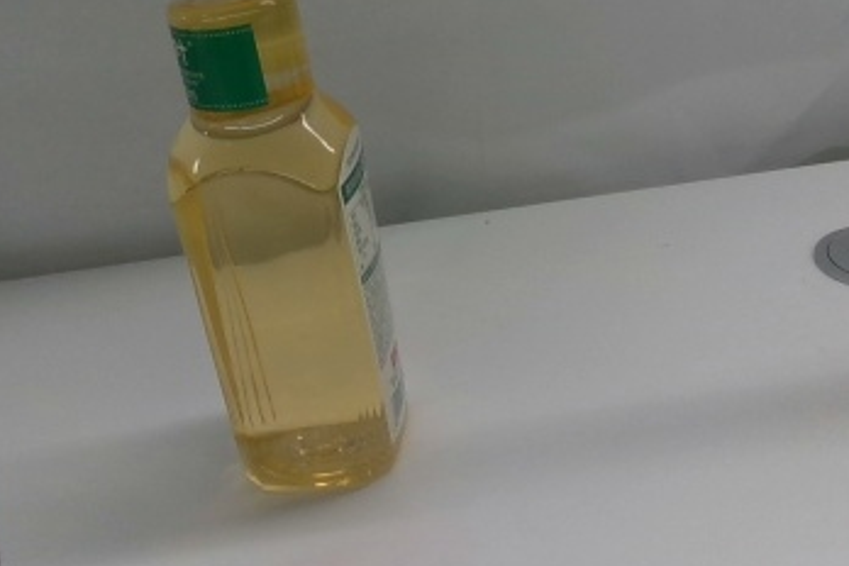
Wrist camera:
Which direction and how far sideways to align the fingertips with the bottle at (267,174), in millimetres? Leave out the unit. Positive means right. -49
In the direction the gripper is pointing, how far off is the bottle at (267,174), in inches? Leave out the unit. 8.4
